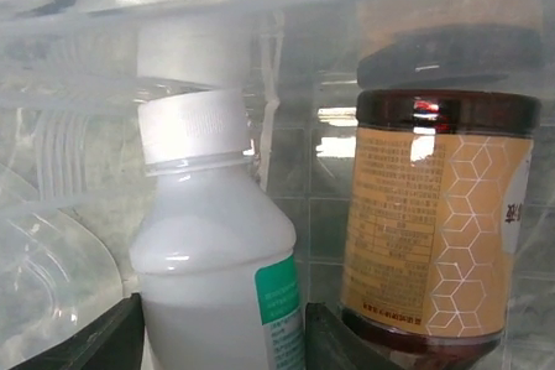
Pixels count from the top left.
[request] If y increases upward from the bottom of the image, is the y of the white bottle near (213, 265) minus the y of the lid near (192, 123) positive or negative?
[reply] negative
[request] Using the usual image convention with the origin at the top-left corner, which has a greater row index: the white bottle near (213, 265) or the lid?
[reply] the white bottle
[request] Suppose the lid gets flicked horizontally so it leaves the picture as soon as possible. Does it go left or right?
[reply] left
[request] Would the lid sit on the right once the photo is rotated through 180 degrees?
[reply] yes
